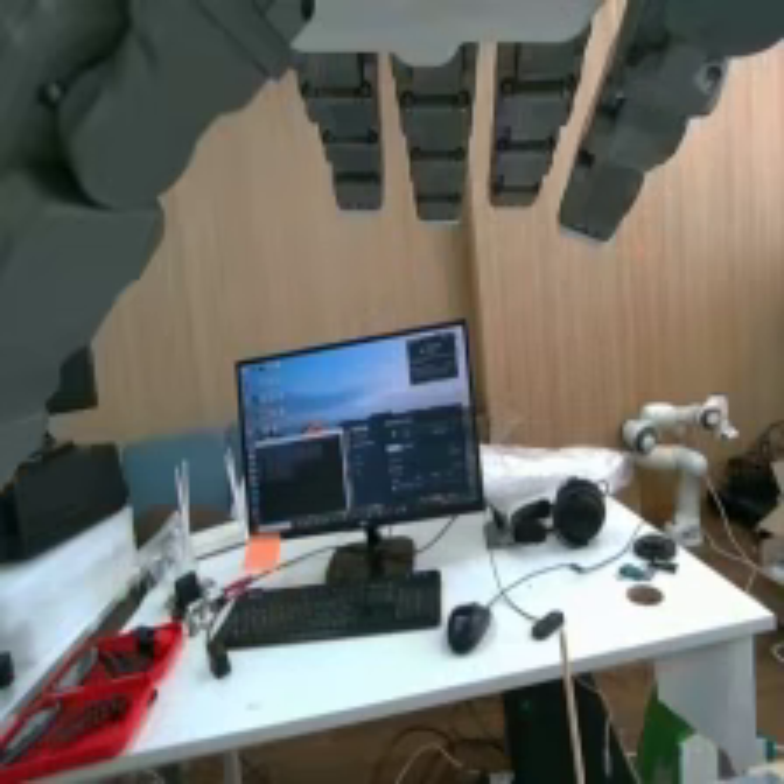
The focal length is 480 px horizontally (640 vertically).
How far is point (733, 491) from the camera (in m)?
2.73
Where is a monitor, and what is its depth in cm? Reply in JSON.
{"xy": [369, 435], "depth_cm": 106.9}
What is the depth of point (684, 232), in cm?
264.3
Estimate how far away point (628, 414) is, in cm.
264.9
